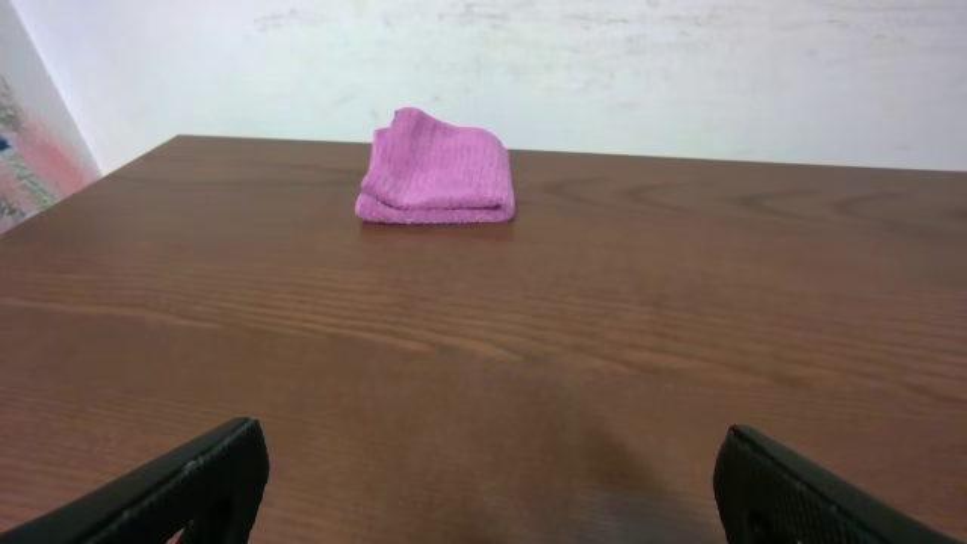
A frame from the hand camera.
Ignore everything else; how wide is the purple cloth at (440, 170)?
Side to side, the width of the purple cloth at (440, 170) is about 138 millimetres.

